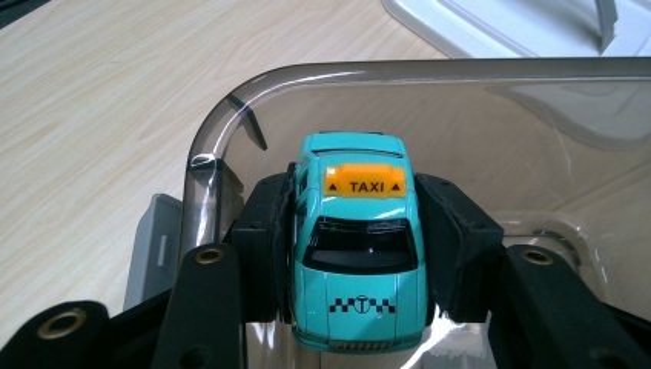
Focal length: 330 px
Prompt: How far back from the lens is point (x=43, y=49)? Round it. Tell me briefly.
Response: 11 in, roughly.

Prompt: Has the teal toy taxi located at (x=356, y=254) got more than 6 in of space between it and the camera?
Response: no

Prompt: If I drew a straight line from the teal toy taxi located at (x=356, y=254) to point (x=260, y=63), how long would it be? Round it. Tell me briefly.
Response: Around 9 in.

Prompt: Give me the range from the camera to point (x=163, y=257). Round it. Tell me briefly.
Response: The depth is 4 in.

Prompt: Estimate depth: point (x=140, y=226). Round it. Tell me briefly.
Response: 4 in.

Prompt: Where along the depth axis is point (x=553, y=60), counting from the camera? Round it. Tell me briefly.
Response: Point (x=553, y=60) sits about 4 in away.

